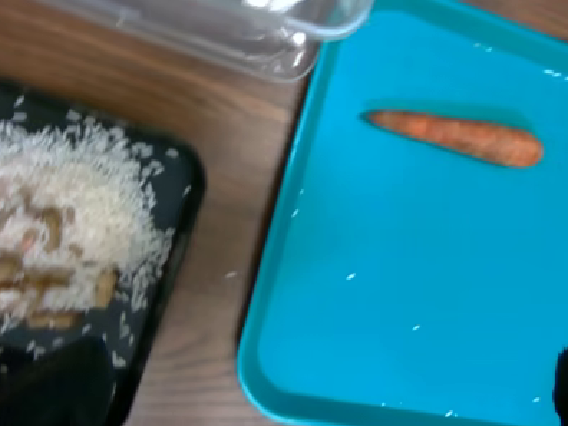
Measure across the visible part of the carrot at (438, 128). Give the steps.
Physical size ≈ 12.2 cm
Edge pixels: (368, 111), (541, 155)
Size in pixels = √((541 - 368)² + (155 - 111)²) = 179 px
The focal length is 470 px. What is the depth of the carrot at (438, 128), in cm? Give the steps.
Distance = focal length × physical size / size in pixels = 470 × 12.2 / 179 = 32.0 cm
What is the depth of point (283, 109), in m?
0.302
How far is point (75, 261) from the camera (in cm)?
27.6
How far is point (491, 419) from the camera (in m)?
0.366
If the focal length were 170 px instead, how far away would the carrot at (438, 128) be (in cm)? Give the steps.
Distance = focal length × physical size / size in pixels = 170 × 12.2 / 179 = 11.6 cm
